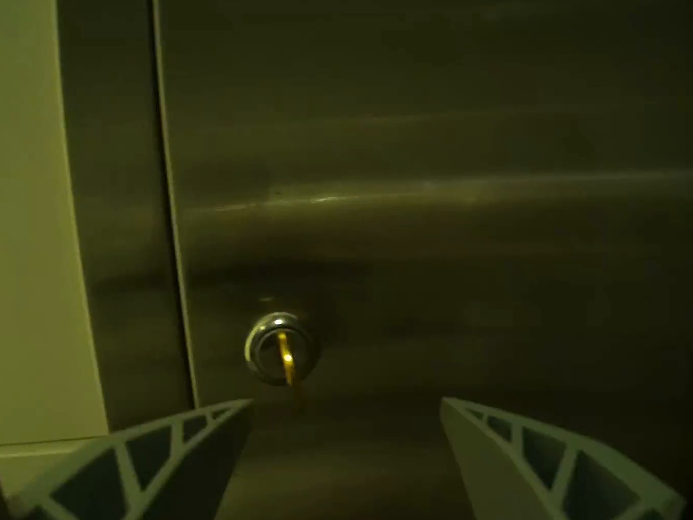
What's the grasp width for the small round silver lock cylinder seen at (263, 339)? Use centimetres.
Approx. 2 centimetres.
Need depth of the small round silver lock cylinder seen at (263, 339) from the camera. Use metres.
Approx. 0.14 metres.
